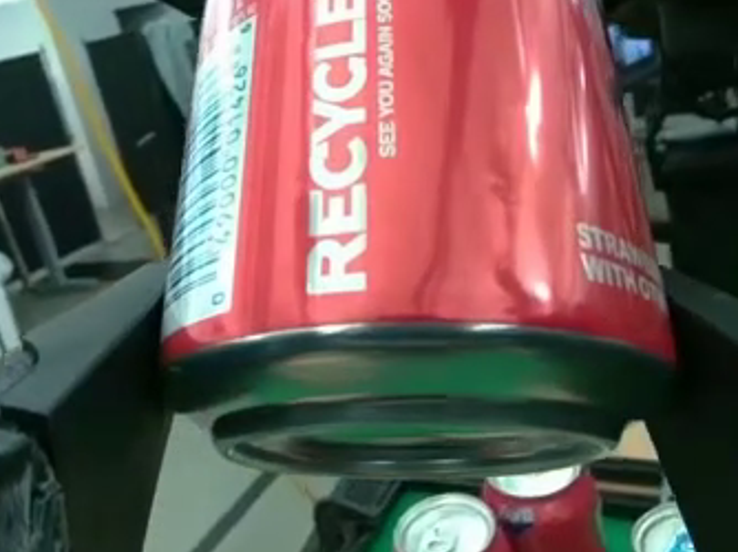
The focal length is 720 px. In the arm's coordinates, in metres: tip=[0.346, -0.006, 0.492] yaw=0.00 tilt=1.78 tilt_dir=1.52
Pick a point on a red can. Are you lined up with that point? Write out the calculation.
Red can: at (445, 531)
Where the gripper would land if it went straight down: (412, 299)
Gap right in the picture ≈ -0.006 m (measured parallel to the ground, though from here the point appears right of the landing spot)
Gap up in the picture ≈ 0.255 m (measured parallel to the ground, though from here the point appears below the landing spot)
Picture right, in the arm's axes = (cos(yaw), sin(yaw)) = (cos(0.00), sin(0.00)) = (1.000, 0.000)
Picture up, in the arm's axes = (-sin(yaw), cos(yaw)) = (0.000, 1.000)
Move = gap right × picture right + gap up × picture up = -0.006 × (1.000, 0.000) + 0.255 × (0.000, 1.000) = (-0.006, 0.255) m
Goal = tip + move = (0.346, -0.006) + (-0.006, 0.255) = (0.340, 0.249) m
Length of the move = √((-0.006)² + 0.255²) = 0.255 m
Lined up (within 0.02 m)? 0.255 ≥ 0.02, so no
